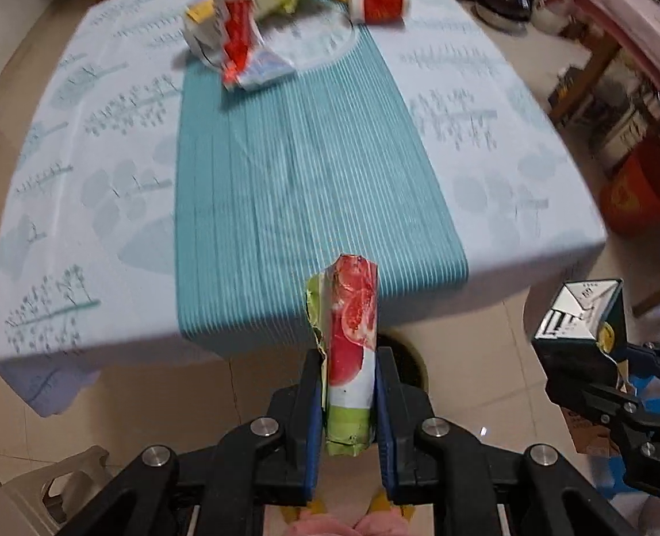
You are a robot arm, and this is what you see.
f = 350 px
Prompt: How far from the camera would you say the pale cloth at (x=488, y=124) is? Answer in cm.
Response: About 32.4 cm.

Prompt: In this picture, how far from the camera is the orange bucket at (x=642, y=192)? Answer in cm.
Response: About 83.4 cm.

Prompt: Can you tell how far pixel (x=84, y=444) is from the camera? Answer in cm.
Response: About 74.9 cm.

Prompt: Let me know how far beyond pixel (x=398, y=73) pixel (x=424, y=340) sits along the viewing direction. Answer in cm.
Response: About 53.8 cm.

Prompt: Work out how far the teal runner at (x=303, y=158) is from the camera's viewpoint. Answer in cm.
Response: About 29.7 cm.

